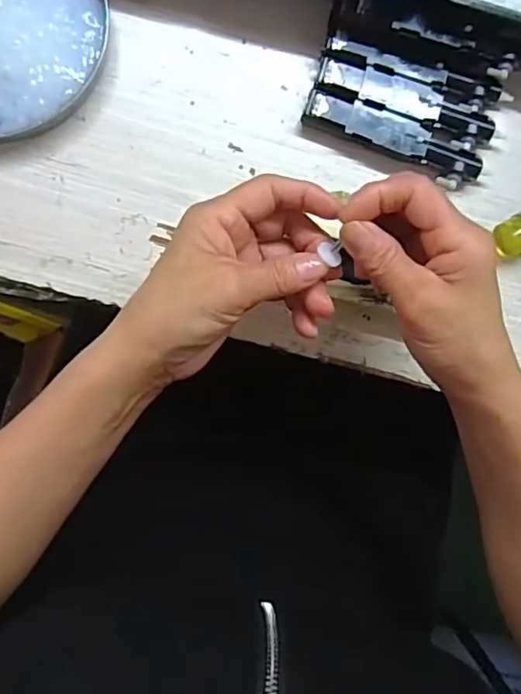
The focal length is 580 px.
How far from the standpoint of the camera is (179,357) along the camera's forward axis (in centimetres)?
27.8

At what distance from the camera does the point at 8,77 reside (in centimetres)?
32.7

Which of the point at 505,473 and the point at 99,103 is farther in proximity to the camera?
the point at 99,103

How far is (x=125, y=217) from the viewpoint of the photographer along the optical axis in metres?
0.356

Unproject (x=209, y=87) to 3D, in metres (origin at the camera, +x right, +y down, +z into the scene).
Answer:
(-0.033, -0.168, 0.359)

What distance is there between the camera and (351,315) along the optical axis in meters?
0.370

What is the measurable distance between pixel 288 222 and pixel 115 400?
4.81 inches

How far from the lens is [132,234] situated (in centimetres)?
35.7

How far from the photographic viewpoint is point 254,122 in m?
0.362

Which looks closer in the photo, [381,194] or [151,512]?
[381,194]

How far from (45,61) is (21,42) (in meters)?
0.016

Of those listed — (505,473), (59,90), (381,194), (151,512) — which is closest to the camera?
(381,194)

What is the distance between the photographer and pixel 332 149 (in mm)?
368

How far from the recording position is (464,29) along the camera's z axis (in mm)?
332

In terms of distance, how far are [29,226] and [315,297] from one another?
18.5cm

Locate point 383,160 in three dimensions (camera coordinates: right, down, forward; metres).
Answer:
(0.081, -0.123, 0.366)

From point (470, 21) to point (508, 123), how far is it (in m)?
0.079

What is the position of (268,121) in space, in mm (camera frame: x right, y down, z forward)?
(5, -147, 362)

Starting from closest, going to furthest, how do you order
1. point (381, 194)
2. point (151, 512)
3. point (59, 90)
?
point (381, 194)
point (59, 90)
point (151, 512)

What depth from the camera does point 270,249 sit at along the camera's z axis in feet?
0.999

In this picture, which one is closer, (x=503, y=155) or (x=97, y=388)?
(x=97, y=388)

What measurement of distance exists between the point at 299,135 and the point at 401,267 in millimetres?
150

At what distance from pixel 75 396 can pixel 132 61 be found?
0.219 meters
